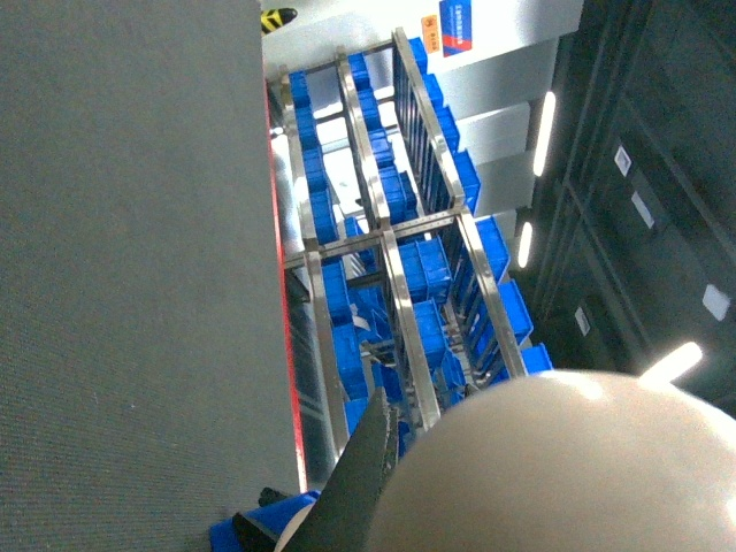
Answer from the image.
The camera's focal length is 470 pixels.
The distance between the lens and pixel (198, 453) is 15.5 inches.
Between pixel (220, 282) and pixel (7, 201), the distance is 11.0 inches.
From pixel (198, 453) to pixel (534, 487) it is 15.3 inches.
In camera coordinates, pixel (92, 361) has a depth of 11.6 inches.
In this image, the depth of pixel (534, 487) is roughly 2.7 inches.
The segment joining pixel (92, 361) and pixel (227, 320) has a length of 9.1 inches.
Between pixel (7, 201) and pixel (227, 320), the object deeper in the scene is pixel (227, 320).
The distance from the camera to pixel (220, 282) is 21.0 inches.
